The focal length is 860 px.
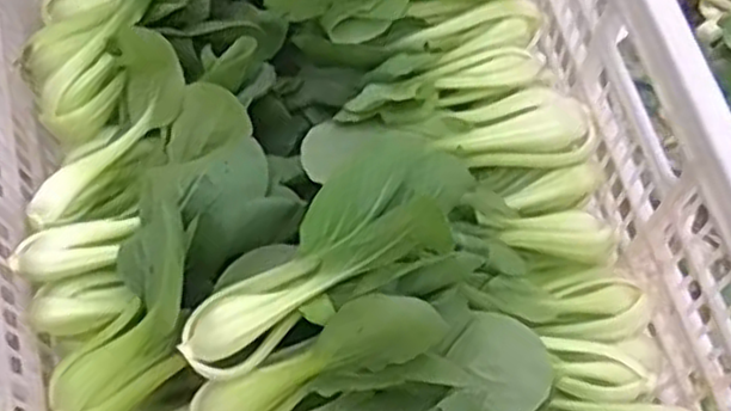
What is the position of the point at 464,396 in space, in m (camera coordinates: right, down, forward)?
(0.049, 0.095, 0.430)

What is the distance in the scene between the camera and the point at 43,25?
661mm

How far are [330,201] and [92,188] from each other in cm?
18.0

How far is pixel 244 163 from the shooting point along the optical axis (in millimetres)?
523

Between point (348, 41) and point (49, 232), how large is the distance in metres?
0.222

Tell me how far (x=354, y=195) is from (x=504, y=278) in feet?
0.400

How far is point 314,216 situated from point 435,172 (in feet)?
0.254

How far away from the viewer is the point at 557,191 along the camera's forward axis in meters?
0.566

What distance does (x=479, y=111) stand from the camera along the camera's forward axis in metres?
0.566

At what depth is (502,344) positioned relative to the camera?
48.8 cm

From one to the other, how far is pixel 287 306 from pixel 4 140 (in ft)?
0.853

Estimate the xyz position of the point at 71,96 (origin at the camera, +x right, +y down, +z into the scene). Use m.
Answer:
(-0.209, -0.077, 0.607)

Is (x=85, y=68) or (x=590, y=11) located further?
(x=85, y=68)

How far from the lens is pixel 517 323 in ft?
1.626

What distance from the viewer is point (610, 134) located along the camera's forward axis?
1.814 ft

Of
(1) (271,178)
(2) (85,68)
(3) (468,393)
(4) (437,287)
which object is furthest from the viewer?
(2) (85,68)

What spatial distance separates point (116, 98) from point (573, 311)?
0.348 metres

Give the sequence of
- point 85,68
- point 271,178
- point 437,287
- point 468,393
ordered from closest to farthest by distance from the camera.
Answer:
point 468,393
point 437,287
point 271,178
point 85,68

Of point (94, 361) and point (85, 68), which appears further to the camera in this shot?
point (85, 68)

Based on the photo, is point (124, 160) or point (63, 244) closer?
point (63, 244)

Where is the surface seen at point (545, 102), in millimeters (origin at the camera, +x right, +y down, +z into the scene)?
(119, -68, 569)

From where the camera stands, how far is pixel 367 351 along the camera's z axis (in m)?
0.445

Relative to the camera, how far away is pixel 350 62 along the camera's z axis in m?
0.568
